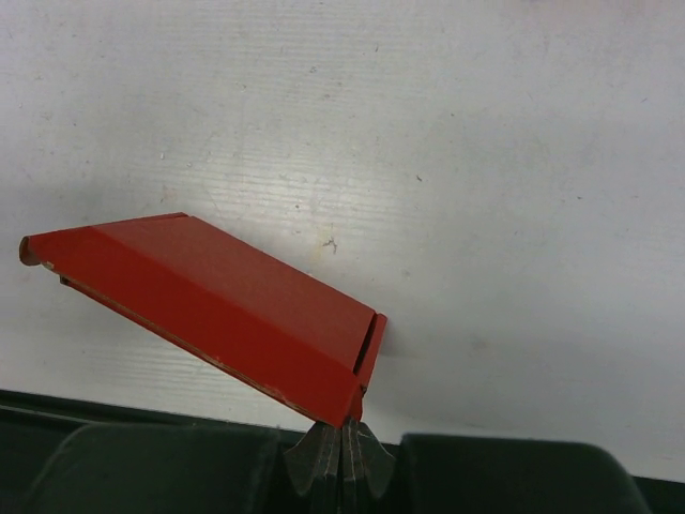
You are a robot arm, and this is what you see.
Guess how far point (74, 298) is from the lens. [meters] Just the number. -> 0.240
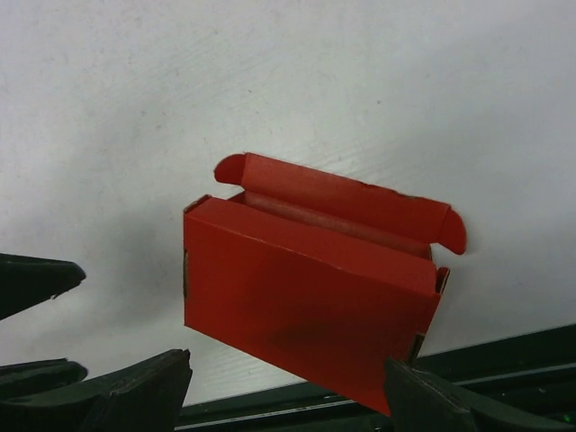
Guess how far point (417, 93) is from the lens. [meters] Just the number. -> 0.181
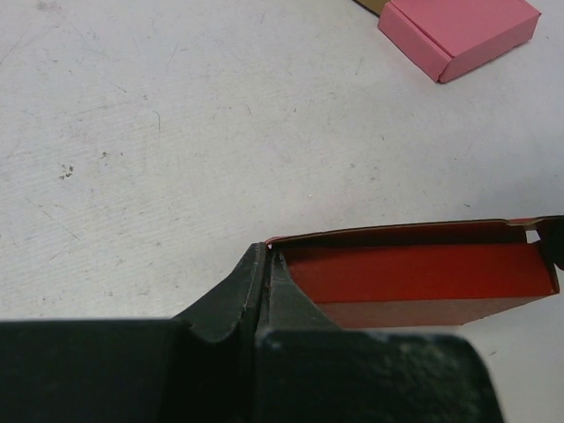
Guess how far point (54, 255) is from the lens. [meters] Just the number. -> 0.222
